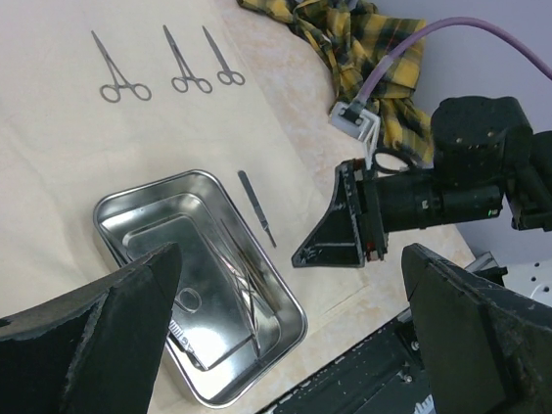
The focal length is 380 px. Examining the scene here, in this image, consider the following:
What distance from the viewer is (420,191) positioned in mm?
347

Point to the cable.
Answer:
[490, 23]

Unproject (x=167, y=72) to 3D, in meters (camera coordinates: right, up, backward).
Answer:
(-0.165, 0.204, -0.585)

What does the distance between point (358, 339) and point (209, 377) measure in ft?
0.752

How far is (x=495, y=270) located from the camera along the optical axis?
52.7cm

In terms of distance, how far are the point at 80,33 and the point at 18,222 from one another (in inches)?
11.79

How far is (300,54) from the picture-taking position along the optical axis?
2.714 feet

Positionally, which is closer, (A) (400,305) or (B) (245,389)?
(B) (245,389)

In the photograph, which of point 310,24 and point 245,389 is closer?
point 245,389

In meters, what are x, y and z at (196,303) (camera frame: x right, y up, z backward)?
(-0.089, -0.109, -0.433)

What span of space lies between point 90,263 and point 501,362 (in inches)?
15.61

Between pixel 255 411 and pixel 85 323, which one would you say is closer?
pixel 85 323

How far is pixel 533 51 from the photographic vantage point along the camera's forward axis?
714 millimetres

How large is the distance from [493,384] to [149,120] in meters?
0.517

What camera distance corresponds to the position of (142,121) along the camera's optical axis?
51.7 centimetres

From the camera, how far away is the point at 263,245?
52.3 centimetres

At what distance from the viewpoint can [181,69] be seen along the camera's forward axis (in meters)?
0.605

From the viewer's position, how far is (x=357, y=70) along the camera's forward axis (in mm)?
817
